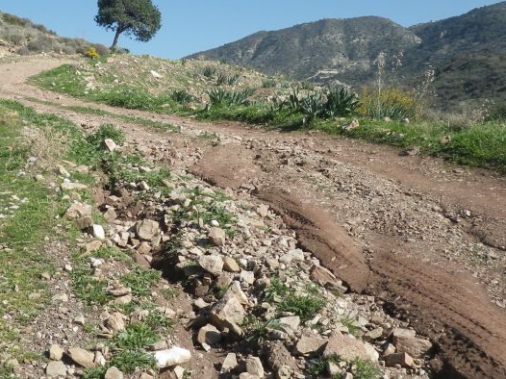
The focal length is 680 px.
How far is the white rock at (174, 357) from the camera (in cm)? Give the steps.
Endpoints: (154, 361), (190, 352)
Actual span ≈ 19.7 cm
Span in pixels = √((190 − 154)² + (361 − 352)²) = 37 px
Distance = focal length × actual span ÷ span in pixels = 680 × 19.7 ÷ 37 = 362.1 cm
